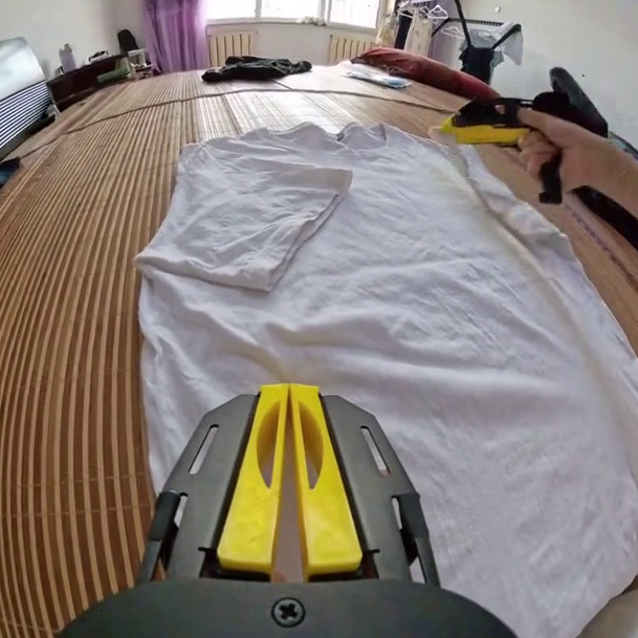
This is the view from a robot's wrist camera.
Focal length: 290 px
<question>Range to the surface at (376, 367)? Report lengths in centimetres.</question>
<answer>41 centimetres.</answer>
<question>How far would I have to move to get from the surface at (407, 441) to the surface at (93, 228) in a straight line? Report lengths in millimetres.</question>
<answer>769 millimetres</answer>
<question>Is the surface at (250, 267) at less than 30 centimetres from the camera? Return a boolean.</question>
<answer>False</answer>
